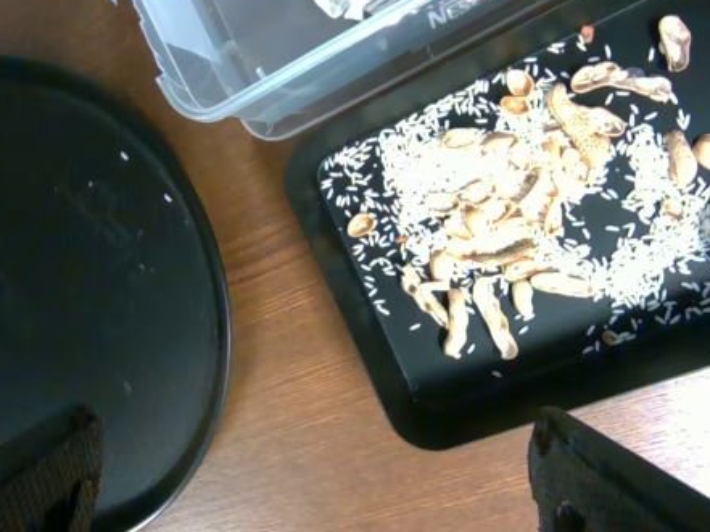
The shallow tray at (462,400) lies ahead of the gripper tips, along the gripper axis, by 17.4 cm.
With respect to the fingers, the shallow tray at (462,400) is located on the right.
